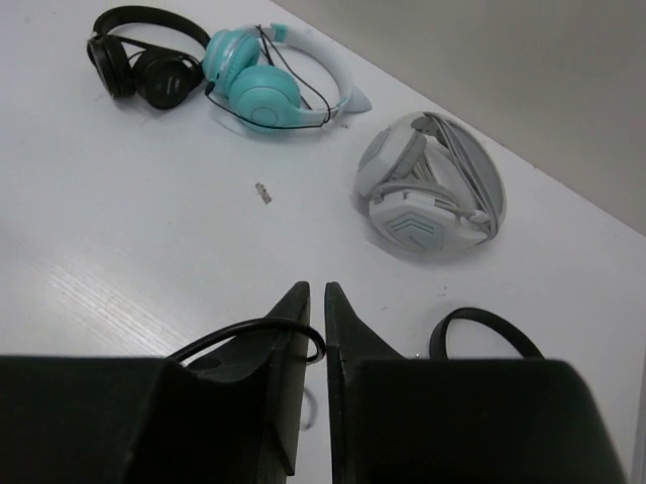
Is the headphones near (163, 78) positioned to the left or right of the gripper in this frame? Horizontally, the headphones near (163, 78) is offset from the gripper to the left.
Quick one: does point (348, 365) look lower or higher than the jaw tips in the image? In the image, point (348, 365) appears lower than the jaw tips.
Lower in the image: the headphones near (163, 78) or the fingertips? The fingertips are lower in the image.
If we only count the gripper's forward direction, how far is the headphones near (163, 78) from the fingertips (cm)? Along the tool axis, the headphones near (163, 78) sits beyond the tool tip by 36.6 centimeters.
